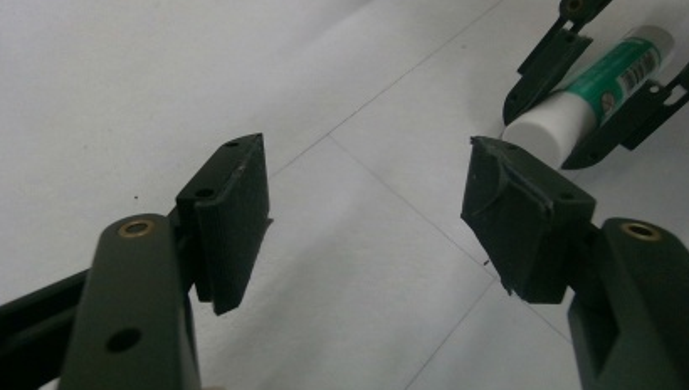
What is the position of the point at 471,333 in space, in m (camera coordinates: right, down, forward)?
(0.044, 0.048, 0.126)

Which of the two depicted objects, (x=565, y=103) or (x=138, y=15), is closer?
(x=565, y=103)

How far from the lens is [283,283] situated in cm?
13.1

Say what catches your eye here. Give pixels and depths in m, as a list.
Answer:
- glue stick [592,96]: 0.146 m

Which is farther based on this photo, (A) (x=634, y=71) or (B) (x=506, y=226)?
(A) (x=634, y=71)

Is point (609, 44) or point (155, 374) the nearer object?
point (155, 374)

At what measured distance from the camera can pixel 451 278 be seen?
135 mm

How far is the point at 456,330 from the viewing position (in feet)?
0.414

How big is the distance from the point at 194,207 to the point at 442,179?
0.111 m

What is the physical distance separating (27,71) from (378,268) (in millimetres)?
192

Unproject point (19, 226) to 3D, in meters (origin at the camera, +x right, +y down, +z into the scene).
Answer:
(-0.124, 0.012, 0.136)

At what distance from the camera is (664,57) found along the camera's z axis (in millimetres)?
168

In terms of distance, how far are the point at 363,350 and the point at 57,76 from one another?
189 millimetres

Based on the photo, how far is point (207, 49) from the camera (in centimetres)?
18.8

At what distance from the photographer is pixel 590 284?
0.071 meters

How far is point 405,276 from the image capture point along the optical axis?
0.135 meters

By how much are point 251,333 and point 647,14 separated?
27.7cm

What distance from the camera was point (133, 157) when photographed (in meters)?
0.154
